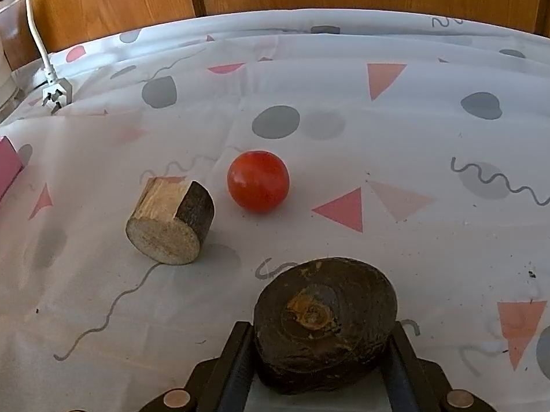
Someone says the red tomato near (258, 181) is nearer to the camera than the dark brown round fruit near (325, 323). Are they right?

no

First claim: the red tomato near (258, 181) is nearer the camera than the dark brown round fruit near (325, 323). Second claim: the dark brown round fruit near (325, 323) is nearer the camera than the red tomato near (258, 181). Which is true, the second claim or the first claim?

the second claim

